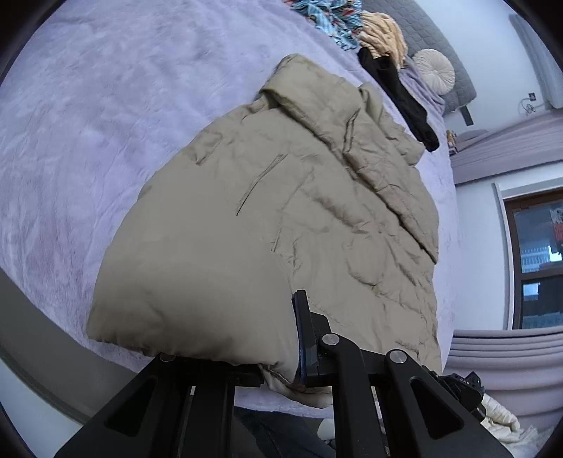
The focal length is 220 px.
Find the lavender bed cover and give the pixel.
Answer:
(88, 123)

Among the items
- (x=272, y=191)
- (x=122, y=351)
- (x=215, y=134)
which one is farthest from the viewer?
(x=272, y=191)

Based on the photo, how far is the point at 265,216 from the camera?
0.665ft

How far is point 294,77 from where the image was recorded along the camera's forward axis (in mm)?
255

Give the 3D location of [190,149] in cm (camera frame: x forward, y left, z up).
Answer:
(16.1, 7.8, 7.8)

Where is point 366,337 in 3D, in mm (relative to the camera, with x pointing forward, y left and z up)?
(227, -100, -115)

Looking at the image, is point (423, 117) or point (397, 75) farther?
point (423, 117)

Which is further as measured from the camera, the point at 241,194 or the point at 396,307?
the point at 396,307

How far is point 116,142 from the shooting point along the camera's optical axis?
13.7 centimetres

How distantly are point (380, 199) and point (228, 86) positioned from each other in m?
0.302

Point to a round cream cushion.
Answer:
(434,70)

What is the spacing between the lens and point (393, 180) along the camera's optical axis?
358mm

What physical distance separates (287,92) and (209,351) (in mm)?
294

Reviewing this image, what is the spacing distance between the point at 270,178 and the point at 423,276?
0.403 metres

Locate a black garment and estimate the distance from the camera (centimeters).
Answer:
(401,94), 60.8 centimeters

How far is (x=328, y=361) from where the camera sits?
0.070 meters

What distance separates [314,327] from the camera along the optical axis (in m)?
0.088

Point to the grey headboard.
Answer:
[463,84]

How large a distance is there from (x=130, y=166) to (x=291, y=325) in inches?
6.94

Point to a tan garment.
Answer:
(383, 35)

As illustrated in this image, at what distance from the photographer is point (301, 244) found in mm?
215

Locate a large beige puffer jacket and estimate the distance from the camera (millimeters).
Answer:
[281,197], 216 millimeters

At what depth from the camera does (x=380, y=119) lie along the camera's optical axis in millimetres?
379
